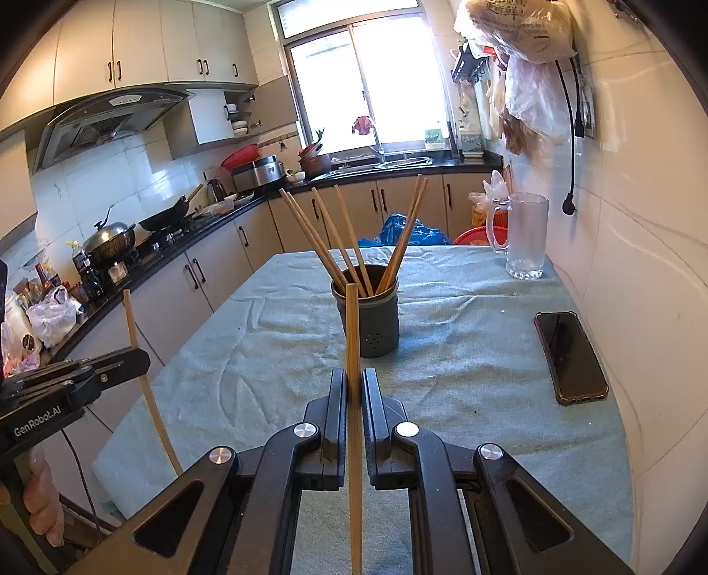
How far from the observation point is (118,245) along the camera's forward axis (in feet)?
2.806

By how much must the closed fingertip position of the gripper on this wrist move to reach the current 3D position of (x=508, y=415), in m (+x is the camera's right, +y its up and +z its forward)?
(0.172, -0.083, 0.112)

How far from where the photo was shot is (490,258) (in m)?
0.516

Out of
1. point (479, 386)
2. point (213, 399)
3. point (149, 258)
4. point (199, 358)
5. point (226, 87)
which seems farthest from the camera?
point (226, 87)

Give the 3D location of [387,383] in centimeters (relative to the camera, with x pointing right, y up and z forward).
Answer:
(4.8, -9.5, 32.2)

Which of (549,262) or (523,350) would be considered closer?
(523,350)

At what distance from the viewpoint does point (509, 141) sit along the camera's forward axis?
0.755m

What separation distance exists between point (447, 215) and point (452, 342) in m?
1.225

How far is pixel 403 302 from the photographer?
45.0 centimetres

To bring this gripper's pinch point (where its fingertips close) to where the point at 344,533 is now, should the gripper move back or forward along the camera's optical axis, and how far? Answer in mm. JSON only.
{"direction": "forward", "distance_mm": 50}

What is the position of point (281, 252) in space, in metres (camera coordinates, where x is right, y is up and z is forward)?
(-0.467, 0.371, 1.815)

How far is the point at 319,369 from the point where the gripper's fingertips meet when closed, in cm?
24.1

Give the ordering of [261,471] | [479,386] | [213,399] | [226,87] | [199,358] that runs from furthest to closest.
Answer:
[226,87] → [199,358] → [213,399] → [479,386] → [261,471]

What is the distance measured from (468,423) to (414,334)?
6.34 inches

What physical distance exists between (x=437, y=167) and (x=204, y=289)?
1.338m

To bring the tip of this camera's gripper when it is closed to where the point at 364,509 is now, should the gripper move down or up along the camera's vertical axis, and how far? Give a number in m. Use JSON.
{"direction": "down", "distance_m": 0.149}

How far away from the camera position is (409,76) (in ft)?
4.573

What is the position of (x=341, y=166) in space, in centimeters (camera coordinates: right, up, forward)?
(-5.3, 105.8, 186.4)

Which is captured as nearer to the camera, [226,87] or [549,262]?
[549,262]

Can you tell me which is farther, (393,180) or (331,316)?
(393,180)

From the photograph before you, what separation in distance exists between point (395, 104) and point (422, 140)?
1.115ft

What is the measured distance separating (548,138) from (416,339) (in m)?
0.582

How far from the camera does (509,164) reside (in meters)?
0.980

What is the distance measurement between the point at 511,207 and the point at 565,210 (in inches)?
10.82

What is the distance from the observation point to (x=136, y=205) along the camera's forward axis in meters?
1.179

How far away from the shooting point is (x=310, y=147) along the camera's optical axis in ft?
5.453

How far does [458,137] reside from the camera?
142.5cm
